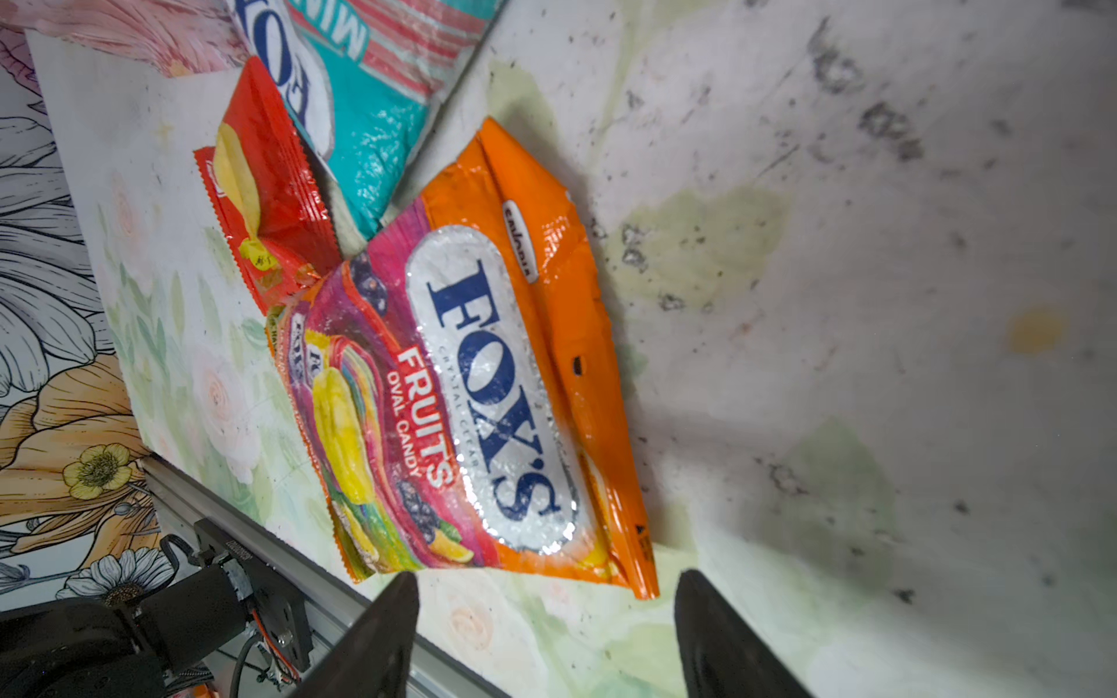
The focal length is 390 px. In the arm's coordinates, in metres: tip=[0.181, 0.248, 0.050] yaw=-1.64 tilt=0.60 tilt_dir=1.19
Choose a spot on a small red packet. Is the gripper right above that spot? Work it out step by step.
Small red packet: pixel (265, 199)
Where the gripper would land: (591, 535)
Gap right in the picture ≈ -0.152 m
Gap up in the picture ≈ 0.090 m
Picture right, in the arm's axes = (cos(yaw), sin(yaw)) = (cos(-1.64), sin(-1.64)) = (-0.069, -0.998)
Picture up, in the arm's axes = (-sin(yaw), cos(yaw)) = (0.998, -0.069)
Move = gap right × picture right + gap up × picture up = -0.152 × (-0.069, -0.998) + 0.090 × (0.998, -0.069) = (0.100, 0.145) m
Goal = tip + move = (0.181, 0.248) + (0.100, 0.145) = (0.281, 0.393) m
Distance to move = √(0.100² + 0.145²) = 0.176 m
Lined up (within 0.02 m)? 0.176 ≥ 0.02, so no
